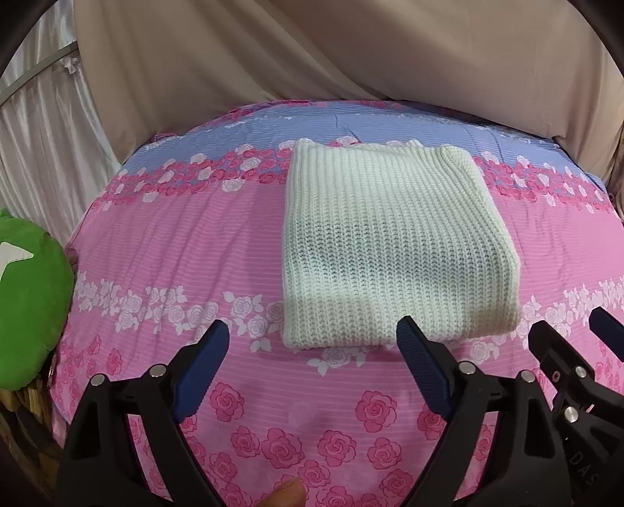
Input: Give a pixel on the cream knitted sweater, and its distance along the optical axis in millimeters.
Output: (394,246), 194 millimeters
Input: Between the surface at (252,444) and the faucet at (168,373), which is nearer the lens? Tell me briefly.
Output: I can't see the faucet here.
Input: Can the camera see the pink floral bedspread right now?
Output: Yep.
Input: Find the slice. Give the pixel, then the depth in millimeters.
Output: No slice in view, so I can't say.
